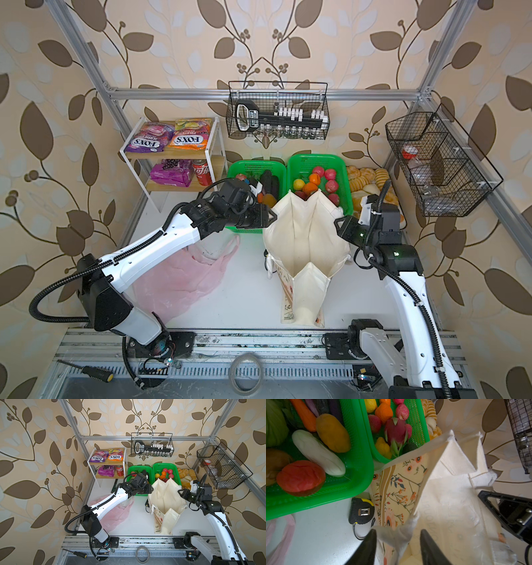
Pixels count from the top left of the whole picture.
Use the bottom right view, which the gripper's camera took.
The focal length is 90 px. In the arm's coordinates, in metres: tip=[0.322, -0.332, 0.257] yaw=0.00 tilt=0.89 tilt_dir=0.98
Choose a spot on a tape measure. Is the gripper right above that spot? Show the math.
Tape measure: pixel (361, 512)
Where the gripper would land: (398, 535)
Gap right in the image ≈ 0.016 m (measured parallel to the ground, though from here the point appears left of the landing spot)
Gap up in the image ≈ 0.010 m
Image right, in the arm's axes = (cos(yaw), sin(yaw)) = (cos(0.00), sin(0.00)) = (1.000, 0.000)
Image up, in the arm's axes = (-sin(yaw), cos(yaw)) = (0.000, 1.000)
Move = gap right · image right + gap up · image up = 0.016 · (1.000, 0.000) + 0.010 · (0.000, 1.000) = (0.016, 0.010) m
Target = tip + move = (0.322, -0.332) + (0.016, 0.010) = (0.338, -0.322) m
Length of the move = √(0.016² + 0.010²) = 0.019 m
Lined up (within 0.02 m)? 0.019 < 0.02, so yes
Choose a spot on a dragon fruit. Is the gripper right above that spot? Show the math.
Dragon fruit: pixel (396, 430)
Where the gripper would land: (398, 535)
Gap right in the image ≈ 0.088 m (measured parallel to the ground, though from here the point appears left of the landing spot)
Gap up in the image ≈ 0.258 m
Image right, in the arm's axes = (cos(yaw), sin(yaw)) = (cos(0.00), sin(0.00)) = (1.000, 0.000)
Image up, in the arm's axes = (-sin(yaw), cos(yaw)) = (0.000, 1.000)
Move = gap right · image right + gap up · image up = 0.088 · (1.000, 0.000) + 0.258 · (0.000, 1.000) = (0.088, 0.258) m
Target = tip + move = (0.322, -0.332) + (0.088, 0.258) = (0.410, -0.074) m
Length of the move = √(0.088² + 0.258²) = 0.273 m
Lined up (within 0.02 m)? 0.273 ≥ 0.02, so no
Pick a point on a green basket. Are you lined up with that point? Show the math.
Green basket: pixel (417, 427)
Where the gripper would land: (398, 535)
Gap right in the image ≈ 0.208 m
Gap up in the image ≈ 0.342 m
Image right, in the arm's axes = (cos(yaw), sin(yaw)) = (cos(0.00), sin(0.00)) = (1.000, 0.000)
Image up, in the arm's axes = (-sin(yaw), cos(yaw)) = (0.000, 1.000)
Move = gap right · image right + gap up · image up = 0.208 · (1.000, 0.000) + 0.342 · (0.000, 1.000) = (0.208, 0.342) m
Target = tip + move = (0.322, -0.332) + (0.208, 0.342) = (0.530, 0.010) m
Length of the move = √(0.208² + 0.342²) = 0.400 m
Lined up (within 0.02 m)? 0.400 ≥ 0.02, so no
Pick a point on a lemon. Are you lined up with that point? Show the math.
Lemon: pixel (370, 404)
Where the gripper would land: (398, 535)
Gap right in the image ≈ 0.006 m (measured parallel to the ground, though from here the point appears left of the landing spot)
Gap up in the image ≈ 0.341 m
Image right, in the arm's axes = (cos(yaw), sin(yaw)) = (cos(0.00), sin(0.00)) = (1.000, 0.000)
Image up, in the arm's axes = (-sin(yaw), cos(yaw)) = (0.000, 1.000)
Move = gap right · image right + gap up · image up = 0.006 · (1.000, 0.000) + 0.341 · (0.000, 1.000) = (0.006, 0.341) m
Target = tip + move = (0.322, -0.332) + (0.006, 0.341) = (0.328, 0.009) m
Length of the move = √(0.006² + 0.341²) = 0.341 m
Lined up (within 0.02 m)? 0.341 ≥ 0.02, so no
